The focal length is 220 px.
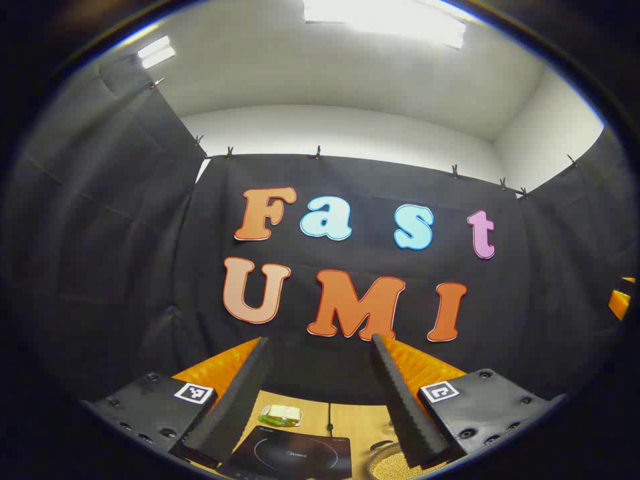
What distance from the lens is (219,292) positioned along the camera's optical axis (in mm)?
853

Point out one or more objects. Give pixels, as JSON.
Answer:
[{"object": "pot", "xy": [399, 463]}]

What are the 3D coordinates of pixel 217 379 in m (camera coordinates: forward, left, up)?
(0.074, 0.051, -0.079)

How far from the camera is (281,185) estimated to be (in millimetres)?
1025

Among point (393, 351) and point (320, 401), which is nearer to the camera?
point (393, 351)

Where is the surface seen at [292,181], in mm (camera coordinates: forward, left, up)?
(1028, 139, 340)

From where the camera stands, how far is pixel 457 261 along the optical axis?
0.768 metres

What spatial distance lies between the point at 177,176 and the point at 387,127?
7.403ft

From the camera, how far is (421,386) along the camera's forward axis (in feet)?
0.223

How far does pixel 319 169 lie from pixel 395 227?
512 millimetres

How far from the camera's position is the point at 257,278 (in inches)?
33.61

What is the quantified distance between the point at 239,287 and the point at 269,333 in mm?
259

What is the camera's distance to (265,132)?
2165 mm

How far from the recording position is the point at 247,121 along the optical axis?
7.391 ft

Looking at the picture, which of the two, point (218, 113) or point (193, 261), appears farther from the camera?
point (218, 113)

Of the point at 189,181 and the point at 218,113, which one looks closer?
the point at 189,181

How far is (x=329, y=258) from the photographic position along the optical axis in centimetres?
84.4

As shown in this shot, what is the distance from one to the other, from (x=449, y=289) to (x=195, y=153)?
1.558m
